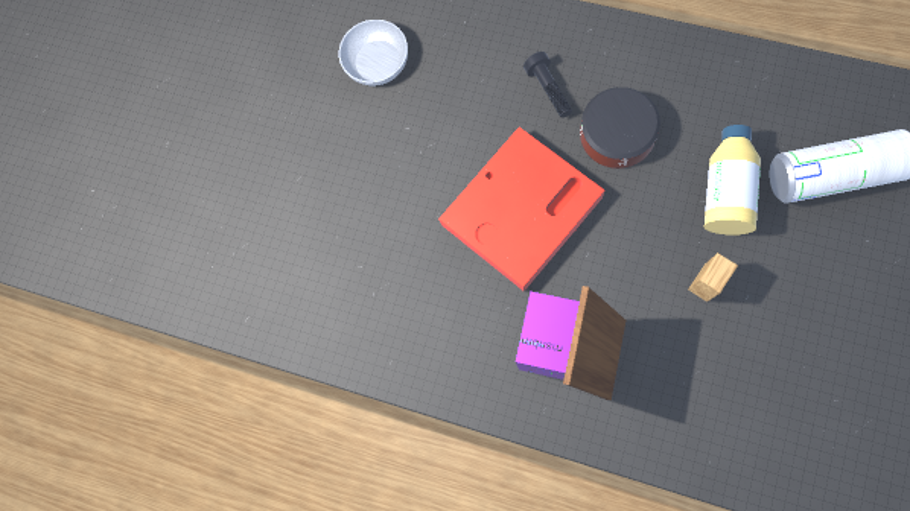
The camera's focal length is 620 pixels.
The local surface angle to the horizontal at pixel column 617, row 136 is 0°.
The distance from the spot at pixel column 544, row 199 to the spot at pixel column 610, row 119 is 11.5 cm.
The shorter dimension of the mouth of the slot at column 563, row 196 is 1.6 cm.
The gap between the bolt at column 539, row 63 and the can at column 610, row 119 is 1.4 cm.
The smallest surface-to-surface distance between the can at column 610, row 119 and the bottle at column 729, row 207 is 6.1 cm.
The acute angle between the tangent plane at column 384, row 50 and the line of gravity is 89°.
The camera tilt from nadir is 16°.
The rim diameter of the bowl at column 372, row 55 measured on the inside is 7.8 cm.
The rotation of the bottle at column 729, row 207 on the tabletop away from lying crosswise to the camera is 81°.
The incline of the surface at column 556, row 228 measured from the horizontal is 1°.
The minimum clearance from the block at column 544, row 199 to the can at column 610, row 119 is 2.8 cm.
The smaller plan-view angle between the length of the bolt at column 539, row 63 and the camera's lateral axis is 64°.
